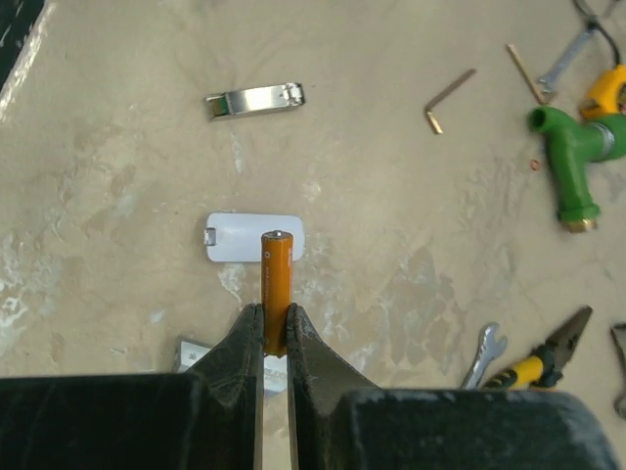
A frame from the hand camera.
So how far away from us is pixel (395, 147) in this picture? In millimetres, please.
Approximately 298 millimetres.
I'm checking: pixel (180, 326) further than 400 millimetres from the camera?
No.
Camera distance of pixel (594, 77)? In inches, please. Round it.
It's about 16 inches away.
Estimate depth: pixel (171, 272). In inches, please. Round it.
Close to 9 inches.
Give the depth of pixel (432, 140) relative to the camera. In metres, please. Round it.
Close to 0.31 metres.
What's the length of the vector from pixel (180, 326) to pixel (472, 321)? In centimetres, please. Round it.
Close to 21 centimetres.
